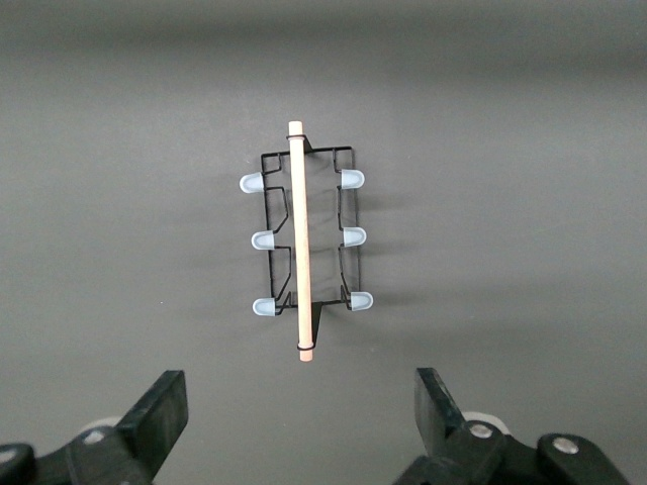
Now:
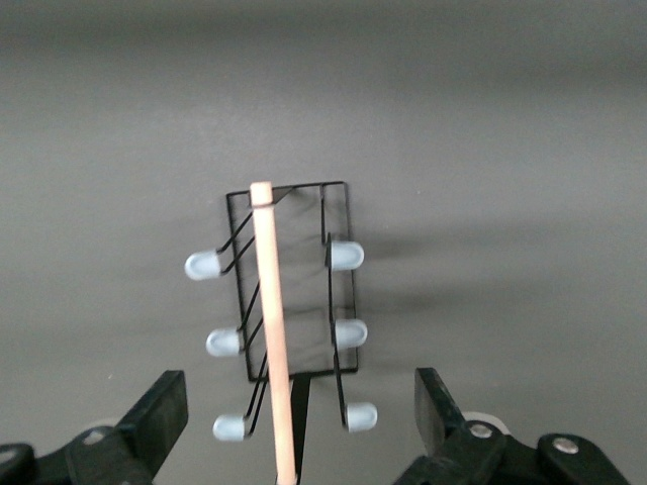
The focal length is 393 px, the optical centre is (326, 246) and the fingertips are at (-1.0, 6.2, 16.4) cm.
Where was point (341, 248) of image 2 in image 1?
[348, 173]
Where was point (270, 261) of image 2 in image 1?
[301, 179]
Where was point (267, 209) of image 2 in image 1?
[300, 139]
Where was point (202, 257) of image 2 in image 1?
[253, 177]
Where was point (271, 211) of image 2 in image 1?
[302, 142]
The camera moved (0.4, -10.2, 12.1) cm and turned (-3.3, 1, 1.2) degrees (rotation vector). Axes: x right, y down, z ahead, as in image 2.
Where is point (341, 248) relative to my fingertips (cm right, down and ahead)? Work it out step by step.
Match in image 1: (348, 173)
Lens distortion: small
Without the rotation = (348, 173) rotated by (3.3, -1, -1.2) degrees = (340, 149)
Shift in y = 149 - 248 = -99 px
Pixels from centre = 149 - 246 = -97 px
Depth = (focal length * move down - pixels from centre * move ahead) / shift = (393 * (-10.2) - (-97) * 12.1) / (-99) = (-4008.6 - (-1173.7)) / (-99) = -2834.9 / (-99) = 28.6 cm
Right of the camera = (x - centre x) * depth / focal length = (341 - 326) * 28.6 / 393 = 1.1 cm
Down from the camera = (y - centre y) * depth / focal length = (248 - 246) * 28.6 / 393 = 0.1 cm
From the fingertips = (right, down, depth) - fingertips = (1.1, 0.1, 28.6) - (-1.0, 6.2, 16.4) = (2.1, -6.1, 12.2) cm
Is that point where the fingertips would close? no
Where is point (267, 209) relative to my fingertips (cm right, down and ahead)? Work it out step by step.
Match in image 1: (300, 139)
Lens distortion: small
Without the rotation = (300, 139) rotated by (3.3, -1, -1.2) degrees = (290, 115)
Shift in y = 115 - 209 = -94 px
Pixels from centre = 115 - 246 = -131 px
Depth = (focal length * move down - pixels from centre * move ahead) / shift = (393 * (-10.2) - (-131) * 12.1) / (-94) = (-4008.6 - (-1585.1)) / (-94) = -2423.5 / (-94) = 25.8 cm
Right of the camera = (x - centre x) * depth / focal length = (267 - 326) * 25.8 / 393 = -3.9 cm
Down from the camera = (y - centre y) * depth / focal length = (209 - 246) * 25.8 / 393 = -2.4 cm
From the fingertips = (right, down, depth) - fingertips = (-3.9, -2.4, 25.8) - (-1.0, 6.2, 16.4) = (-2.9, -8.6, 9.4) cm
Is that point where the fingertips would close? no
